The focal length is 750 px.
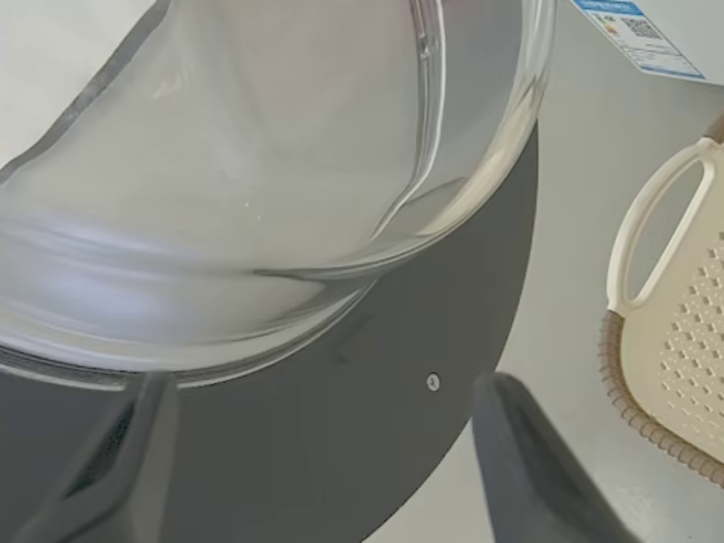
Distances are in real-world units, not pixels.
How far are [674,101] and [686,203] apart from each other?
0.213 m

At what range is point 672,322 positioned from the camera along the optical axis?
1.451 ft

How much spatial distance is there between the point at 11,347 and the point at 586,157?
0.549 metres

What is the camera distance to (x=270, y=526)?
0.260 metres

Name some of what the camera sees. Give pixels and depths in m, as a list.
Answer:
- blue label (634, 37): 0.540 m

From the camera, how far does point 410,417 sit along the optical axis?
0.306 metres

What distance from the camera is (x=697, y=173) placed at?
1.544 ft

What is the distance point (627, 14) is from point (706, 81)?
0.080 m

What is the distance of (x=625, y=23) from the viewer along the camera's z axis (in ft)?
1.738

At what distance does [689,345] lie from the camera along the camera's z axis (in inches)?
17.75

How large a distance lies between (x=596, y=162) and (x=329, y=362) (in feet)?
1.434

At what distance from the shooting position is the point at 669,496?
0.482 metres

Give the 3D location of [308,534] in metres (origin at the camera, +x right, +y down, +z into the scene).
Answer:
(-0.019, 0.097, 0.270)

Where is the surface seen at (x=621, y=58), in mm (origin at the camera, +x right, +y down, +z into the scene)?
(228, -187, 673)

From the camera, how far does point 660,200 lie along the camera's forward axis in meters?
0.429
